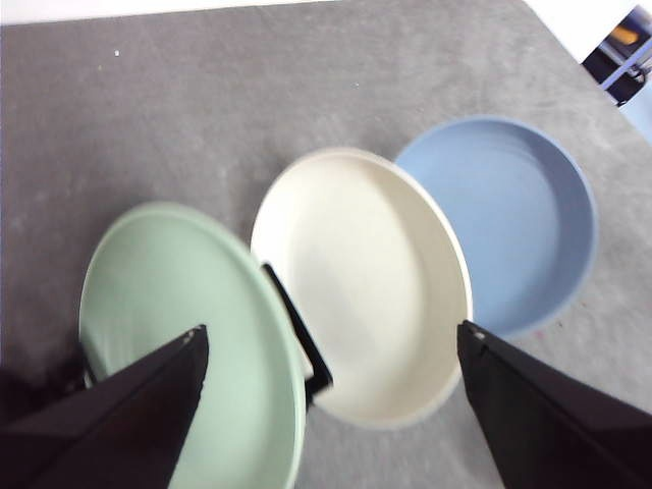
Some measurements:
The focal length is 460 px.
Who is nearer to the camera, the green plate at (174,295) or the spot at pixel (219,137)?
The green plate at (174,295).

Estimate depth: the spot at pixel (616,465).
7.1 cm.

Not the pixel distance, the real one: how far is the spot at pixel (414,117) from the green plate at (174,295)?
42.9 cm.

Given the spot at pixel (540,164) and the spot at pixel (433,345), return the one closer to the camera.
The spot at pixel (433,345).

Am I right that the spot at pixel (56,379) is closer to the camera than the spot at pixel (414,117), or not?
Yes.

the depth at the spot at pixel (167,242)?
28.1 cm.

